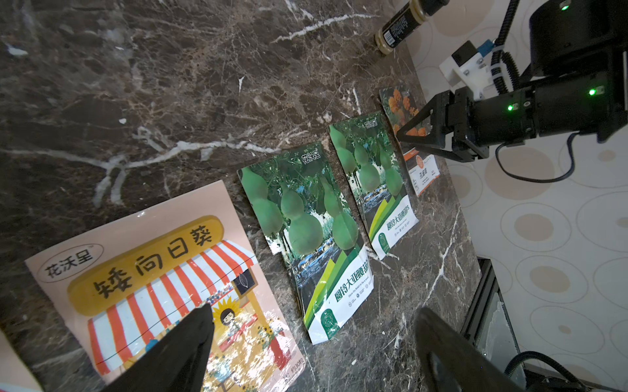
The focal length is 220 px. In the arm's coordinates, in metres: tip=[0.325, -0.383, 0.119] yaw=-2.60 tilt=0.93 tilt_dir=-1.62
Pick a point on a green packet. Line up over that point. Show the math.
Green packet: pixel (302, 211)
Where the gripper would land: (234, 293)
Gap right in the picture ≈ 0.060 m
Gap up in the picture ≈ 0.067 m
Picture right, in the arm's axes = (cos(yaw), sin(yaw)) = (cos(-2.60), sin(-2.60)) = (-0.857, -0.516)
Picture up, in the arm's axes = (-sin(yaw), cos(yaw)) = (0.516, -0.857)
Move = gap right × picture right + gap up × picture up = 0.060 × (-0.857, -0.516) + 0.067 × (0.516, -0.857) = (-0.017, -0.088) m
New position = tip + move = (0.325, -0.383) + (-0.017, -0.088) = (0.308, -0.471) m
Length of the move = √((-0.017)² + (-0.088)²) = 0.090 m
Lined up before the move (within 0.02 m)? 0.090 ≥ 0.02, so no
